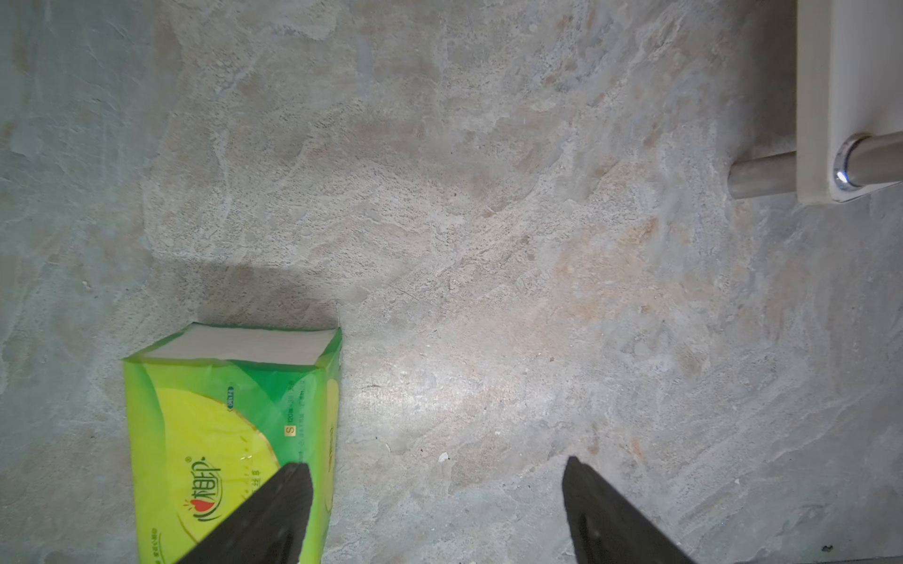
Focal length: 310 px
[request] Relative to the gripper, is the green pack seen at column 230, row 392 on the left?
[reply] Yep.
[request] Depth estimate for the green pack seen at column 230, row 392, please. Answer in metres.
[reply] 0.158 m.
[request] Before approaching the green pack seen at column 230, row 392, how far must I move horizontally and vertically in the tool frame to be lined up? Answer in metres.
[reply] 0.104 m left and 0.023 m down.
